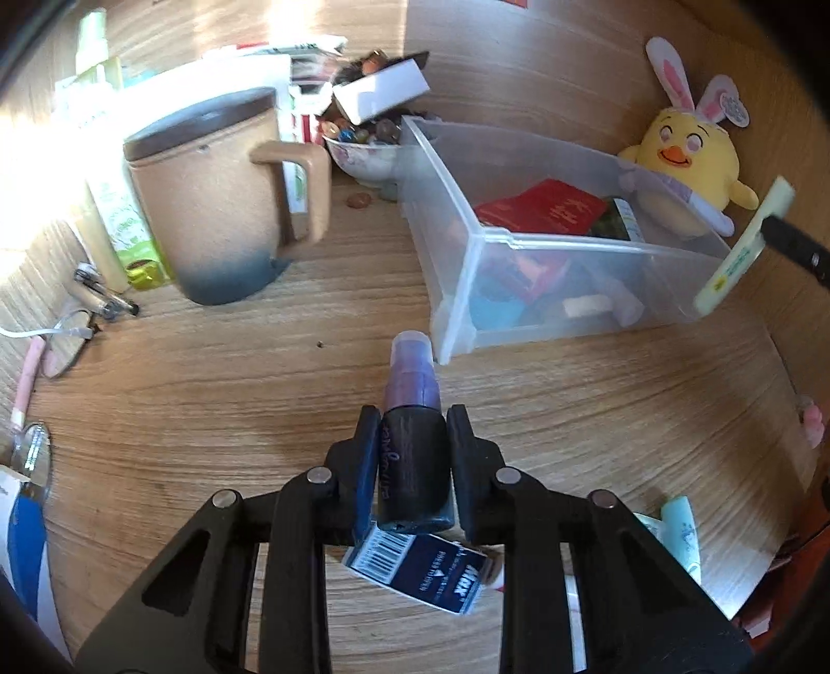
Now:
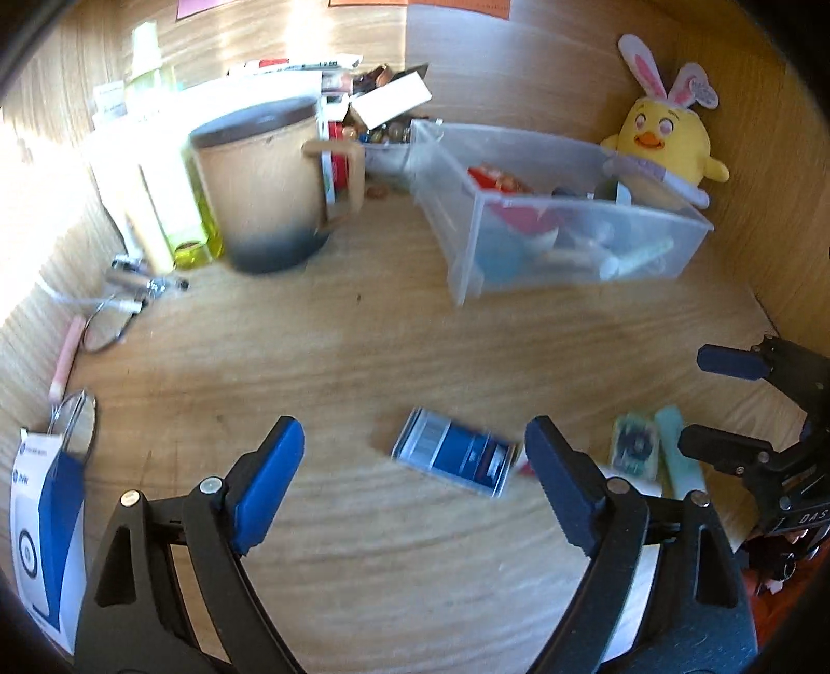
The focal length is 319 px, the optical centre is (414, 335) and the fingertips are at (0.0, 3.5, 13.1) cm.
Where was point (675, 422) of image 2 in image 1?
[683, 516]
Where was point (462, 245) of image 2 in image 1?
[451, 285]
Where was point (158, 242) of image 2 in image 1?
[110, 258]
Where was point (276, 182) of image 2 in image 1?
[217, 198]
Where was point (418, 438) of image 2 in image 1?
[376, 547]
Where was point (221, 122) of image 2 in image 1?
[162, 123]
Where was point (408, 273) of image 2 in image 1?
[383, 314]
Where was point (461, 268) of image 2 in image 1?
[449, 315]
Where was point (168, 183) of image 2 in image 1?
[114, 195]
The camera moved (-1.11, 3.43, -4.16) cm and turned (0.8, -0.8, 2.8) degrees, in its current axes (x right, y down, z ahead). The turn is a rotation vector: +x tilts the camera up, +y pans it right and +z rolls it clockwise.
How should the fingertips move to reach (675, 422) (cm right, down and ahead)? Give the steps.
In image 1: (683, 516)
Lens distortion: too large to triangulate
Depth by eye ~ 13.6 cm
Right of the camera ~ 15.4 cm
Down from the camera ~ 5.1 cm
From the fingertips = (right, down, depth) - fingertips = (15.4, 5.1, 13.6) - (0.0, 3.5, 13.1) = (15.4, 1.6, 0.5) cm
Between the fingers? no
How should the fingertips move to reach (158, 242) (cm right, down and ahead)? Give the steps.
In image 1: (110, 258)
Lens distortion: too large to triangulate
Depth by eye ~ 19.3 cm
Right of the camera ~ -21.2 cm
Down from the camera ~ -7.7 cm
From the fingertips = (right, down, depth) - fingertips = (-21.2, -7.7, 19.3) - (0.0, 3.5, 13.1) = (-21.2, -11.2, 6.2) cm
Between the fingers? no
